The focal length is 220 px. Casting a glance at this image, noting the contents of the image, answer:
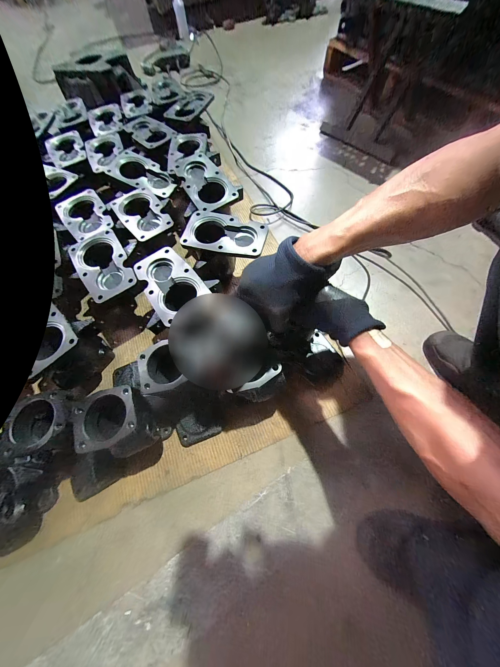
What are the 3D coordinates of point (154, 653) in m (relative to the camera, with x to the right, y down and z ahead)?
(-0.149, 0.498, 0.336)

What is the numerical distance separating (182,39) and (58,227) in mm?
1716

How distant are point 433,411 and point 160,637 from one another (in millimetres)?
531

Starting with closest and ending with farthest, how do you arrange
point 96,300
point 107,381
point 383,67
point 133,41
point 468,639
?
point 468,639, point 96,300, point 107,381, point 383,67, point 133,41

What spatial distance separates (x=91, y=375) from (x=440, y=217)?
643mm

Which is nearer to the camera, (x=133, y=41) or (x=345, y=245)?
(x=345, y=245)

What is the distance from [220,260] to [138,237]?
7.76 inches

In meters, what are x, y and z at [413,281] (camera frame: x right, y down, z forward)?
(0.419, -0.134, 0.553)

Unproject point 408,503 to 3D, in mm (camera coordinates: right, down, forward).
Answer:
(274, 296, 375)

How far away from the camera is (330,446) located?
1.429ft

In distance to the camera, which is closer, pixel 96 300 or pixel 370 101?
pixel 96 300

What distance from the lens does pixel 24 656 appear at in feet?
1.12

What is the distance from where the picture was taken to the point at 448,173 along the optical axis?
21.3 centimetres

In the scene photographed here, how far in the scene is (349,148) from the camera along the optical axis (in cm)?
78.0

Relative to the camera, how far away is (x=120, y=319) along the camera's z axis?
57.4 centimetres

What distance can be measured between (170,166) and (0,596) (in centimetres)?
96.5

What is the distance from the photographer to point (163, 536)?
0.39m

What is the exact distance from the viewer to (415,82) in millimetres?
718

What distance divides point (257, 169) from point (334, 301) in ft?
2.44

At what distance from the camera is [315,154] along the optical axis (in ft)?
2.60

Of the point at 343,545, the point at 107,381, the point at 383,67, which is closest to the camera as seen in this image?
the point at 343,545

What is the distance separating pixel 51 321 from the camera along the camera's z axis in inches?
17.01
